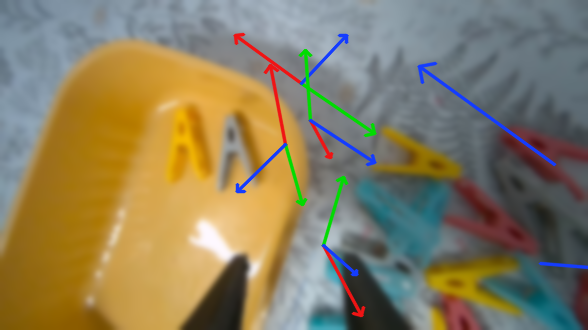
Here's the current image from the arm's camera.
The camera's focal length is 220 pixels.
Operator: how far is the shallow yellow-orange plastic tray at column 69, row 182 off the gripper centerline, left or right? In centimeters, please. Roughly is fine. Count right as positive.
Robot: -16
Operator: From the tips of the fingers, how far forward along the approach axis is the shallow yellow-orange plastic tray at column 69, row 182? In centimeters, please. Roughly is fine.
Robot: 6
